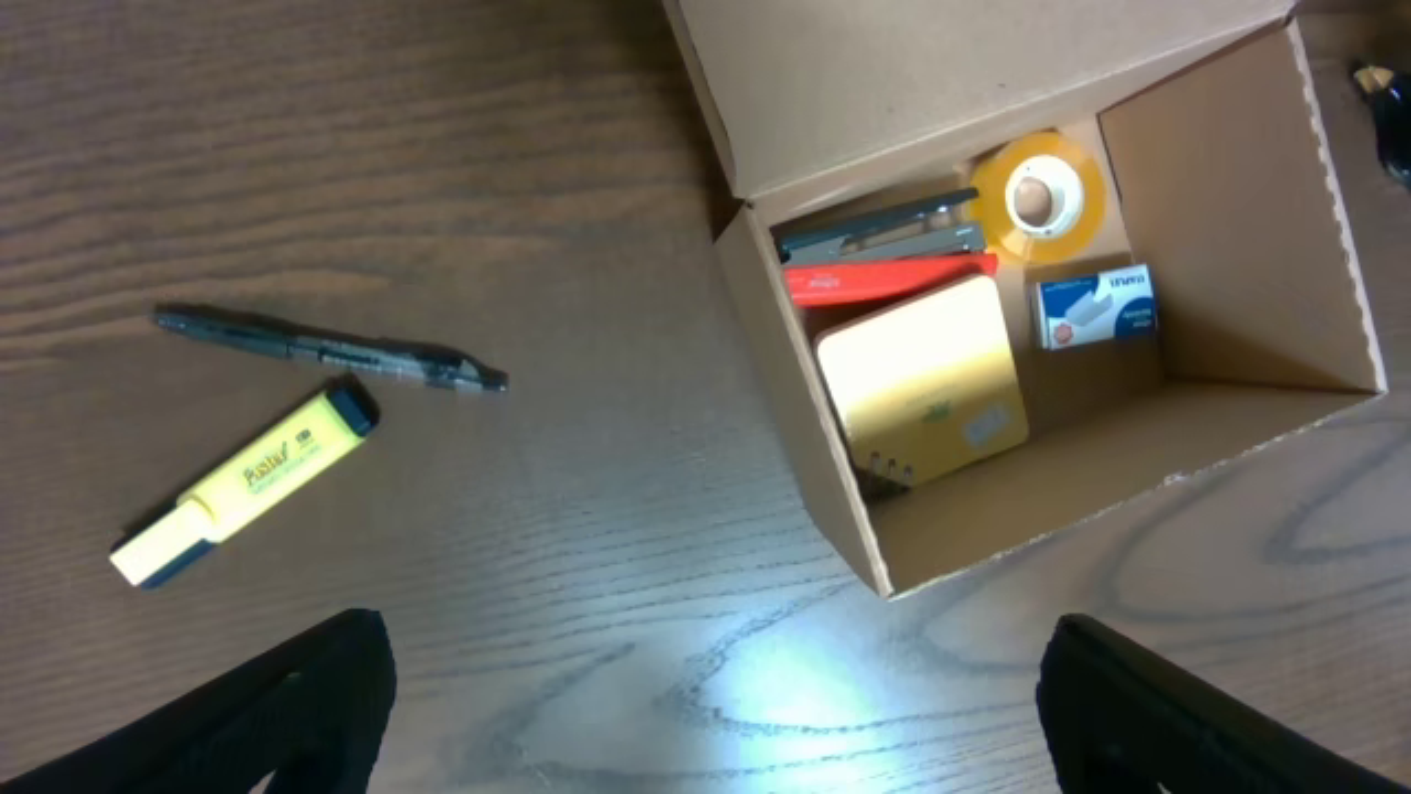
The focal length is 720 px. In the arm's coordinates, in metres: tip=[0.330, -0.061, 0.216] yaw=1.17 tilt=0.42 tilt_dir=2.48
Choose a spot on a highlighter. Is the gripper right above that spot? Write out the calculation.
Highlighter: pixel (325, 428)
Spot straight below the gripper: (650, 445)
Offset right in the image ≈ -0.134 m
Offset up in the image ≈ 0.008 m
Image right, in the arm's axes = (cos(yaw), sin(yaw)) = (cos(1.17), sin(1.17)) = (0.390, 0.921)
Image up, in the arm's axes = (-sin(yaw), cos(yaw)) = (-0.921, 0.390)
Move = offset right × image right + offset up × image up = -0.134 × (0.390, 0.921) + 0.008 × (-0.921, 0.390) = (-0.060, -0.120) m
Target = tip + move = (0.330, -0.061) + (-0.060, -0.120) = (0.270, -0.181) m
Distance to move = √((-0.060)² + (-0.120)²) = 0.134 m
Lined up (within 0.02 m)? 0.134 ≥ 0.02, so no
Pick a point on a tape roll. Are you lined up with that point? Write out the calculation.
Tape roll: pixel (1041, 206)
Spot straight below the gripper: (650, 445)
Offset right in the image ≈ 0.171 m
Offset up in the image ≈ 0.108 m
Image right, in the arm's axes = (cos(yaw), sin(yaw)) = (cos(1.17), sin(1.17)) = (0.390, 0.921)
Image up, in the arm's axes = (-sin(yaw), cos(yaw)) = (-0.921, 0.390)
Move = offset right × image right + offset up × image up = 0.171 × (0.390, 0.921) + 0.108 × (-0.921, 0.390) = (-0.033, 0.200) m
Target = tip + move = (0.330, -0.061) + (-0.033, 0.200) = (0.297, 0.139) m
Distance to move = √((-0.033)² + 0.200²) = 0.203 m
Lined up (within 0.02 m)? 0.203 ≥ 0.02, so no
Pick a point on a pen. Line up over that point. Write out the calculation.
Pen: pixel (444, 367)
Spot straight below the gripper: (650, 445)
Offset right in the image ≈ -0.087 m
Offset up in the image ≈ 0.034 m
Image right, in the arm's axes = (cos(yaw), sin(yaw)) = (cos(1.17), sin(1.17)) = (0.390, 0.921)
Image up, in the arm's axes = (-sin(yaw), cos(yaw)) = (-0.921, 0.390)
Move = offset right × image right + offset up × image up = -0.087 × (0.390, 0.921) + 0.034 × (-0.921, 0.390) = (-0.065, -0.067) m
Target = tip + move = (0.330, -0.061) + (-0.065, -0.067) = (0.265, -0.128) m
Distance to move = √((-0.065)² + (-0.067)²) = 0.093 m
Already lined up (within 0.02 m)? 0.093 ≥ 0.02, so no
